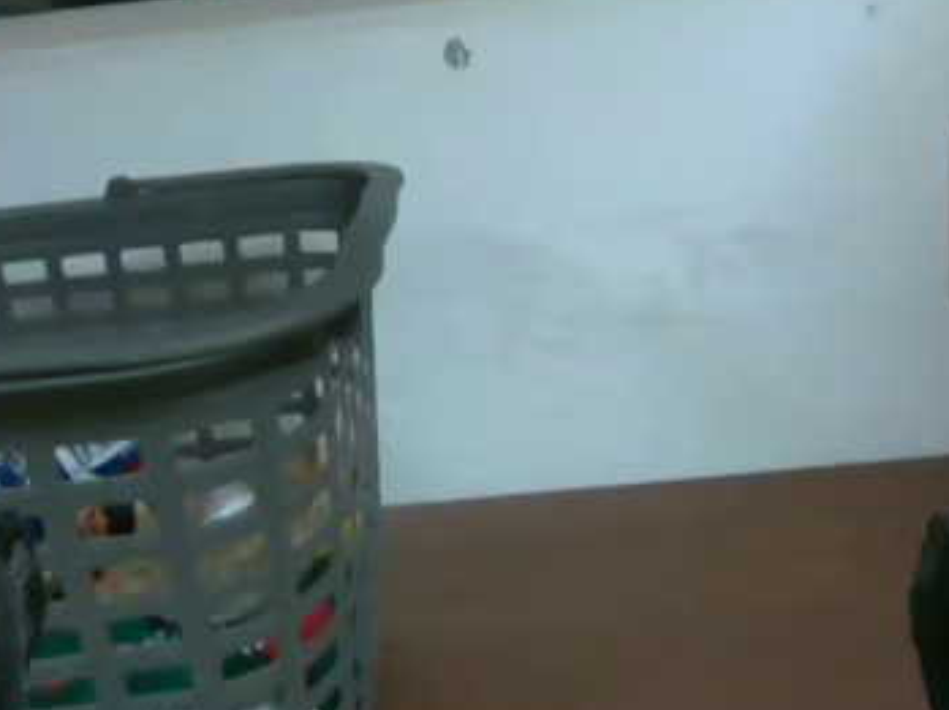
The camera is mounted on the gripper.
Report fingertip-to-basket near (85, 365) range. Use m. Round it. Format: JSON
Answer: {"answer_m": 0.20}
